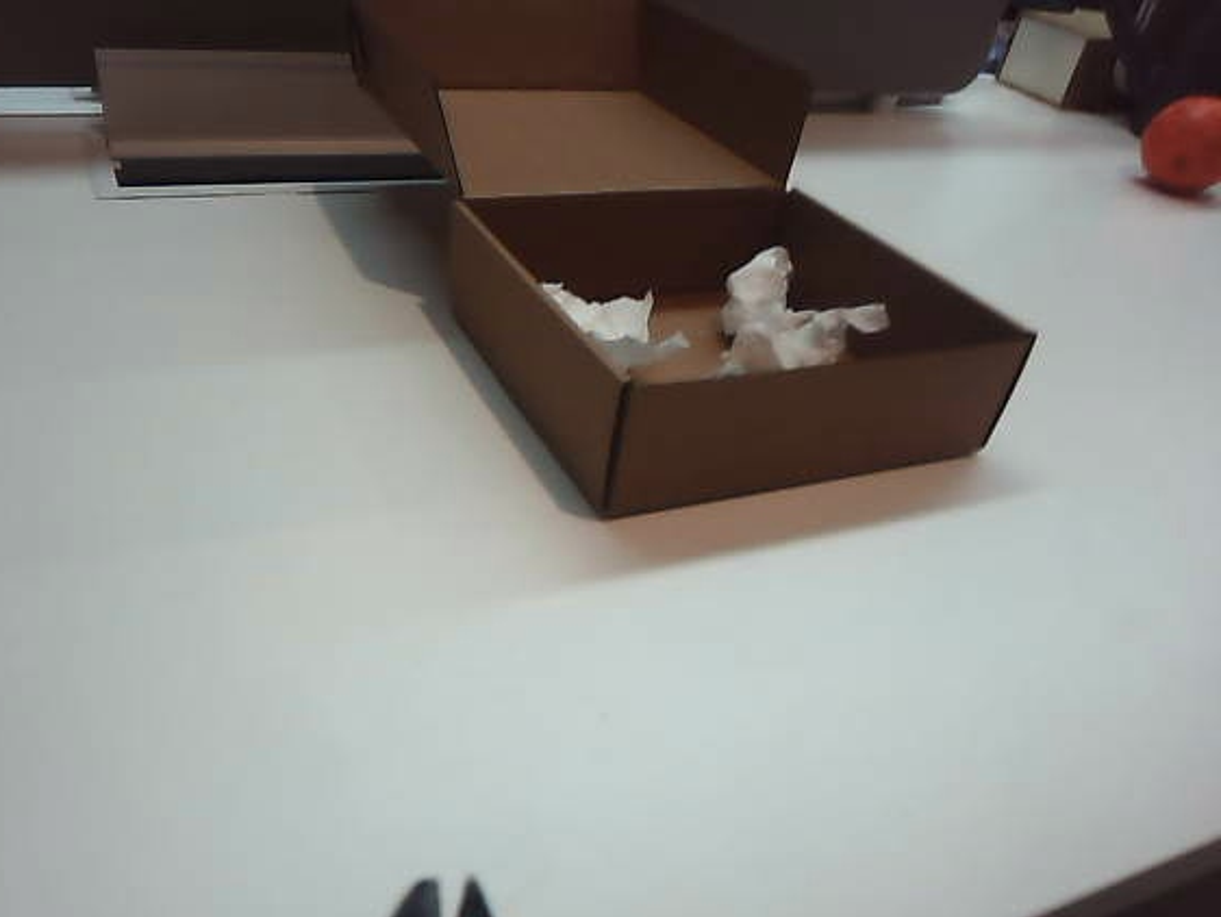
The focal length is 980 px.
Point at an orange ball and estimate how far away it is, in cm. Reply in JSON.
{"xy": [1180, 142], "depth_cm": 81.6}
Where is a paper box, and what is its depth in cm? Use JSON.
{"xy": [768, 424], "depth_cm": 39.6}
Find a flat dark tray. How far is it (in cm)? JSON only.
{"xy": [255, 120], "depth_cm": 68.1}
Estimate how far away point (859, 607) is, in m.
0.370
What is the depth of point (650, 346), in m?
0.439
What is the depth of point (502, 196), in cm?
49.6
